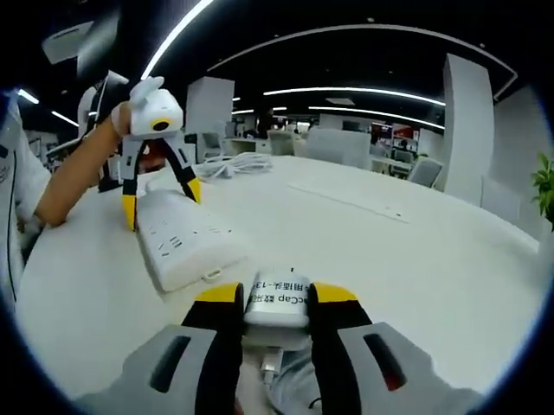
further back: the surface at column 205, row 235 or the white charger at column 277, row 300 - The surface at column 205, row 235
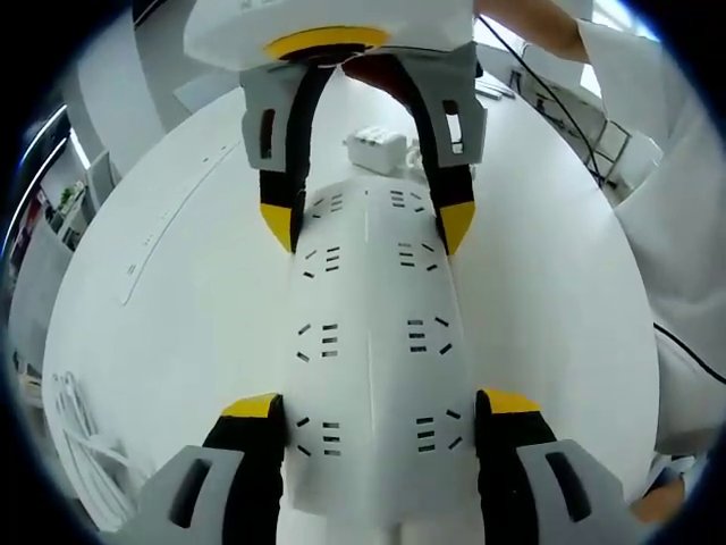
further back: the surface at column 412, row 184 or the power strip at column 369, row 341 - The surface at column 412, row 184
